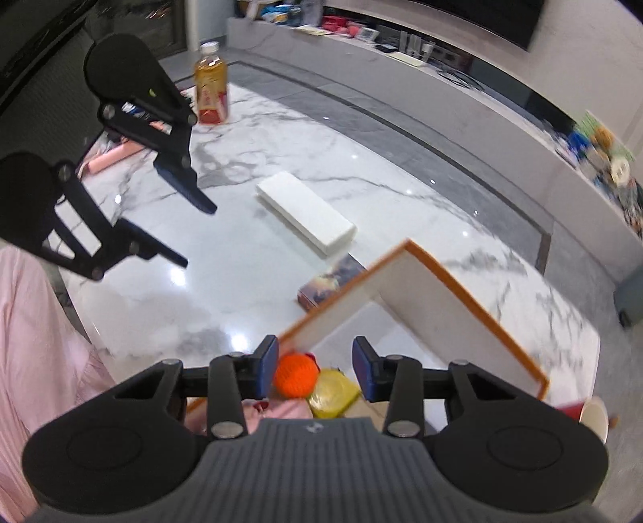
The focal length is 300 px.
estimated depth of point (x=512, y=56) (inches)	40.6
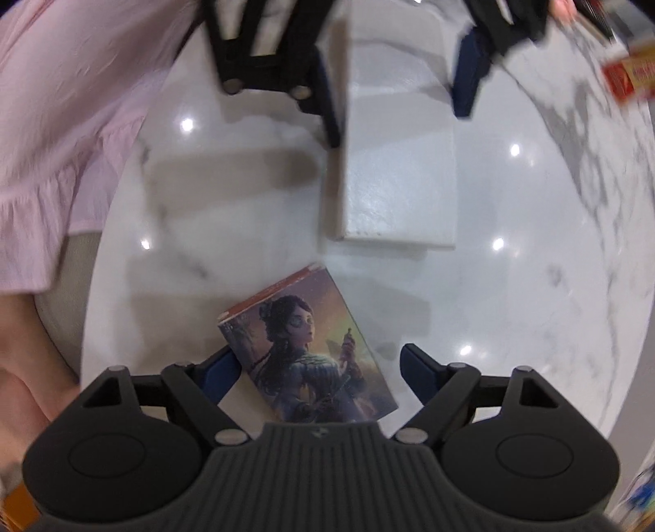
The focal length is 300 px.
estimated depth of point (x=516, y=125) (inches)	8.1
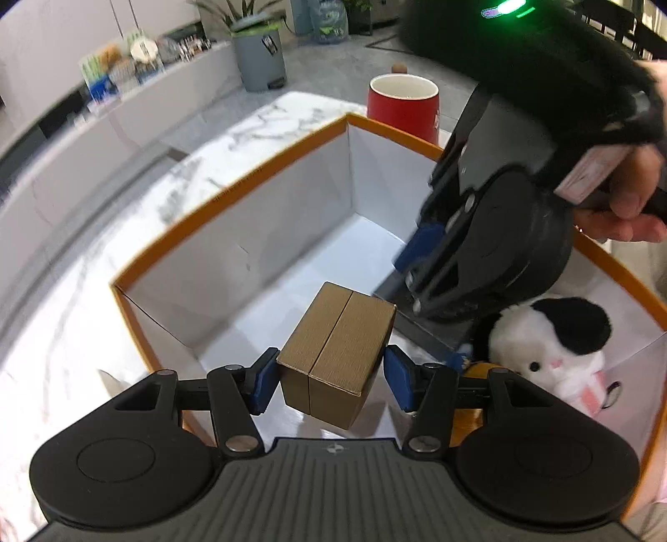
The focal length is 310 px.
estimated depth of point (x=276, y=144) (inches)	15.6
